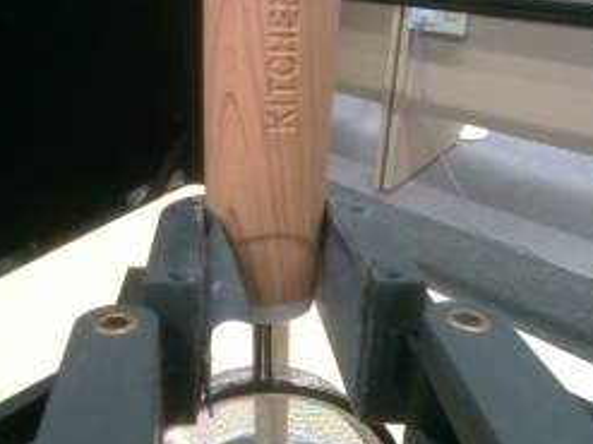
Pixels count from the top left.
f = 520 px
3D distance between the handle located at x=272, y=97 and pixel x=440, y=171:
2.208 m.
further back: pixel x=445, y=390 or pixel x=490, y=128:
Pixel x=490, y=128.
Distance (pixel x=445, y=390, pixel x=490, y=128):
1.785 m.
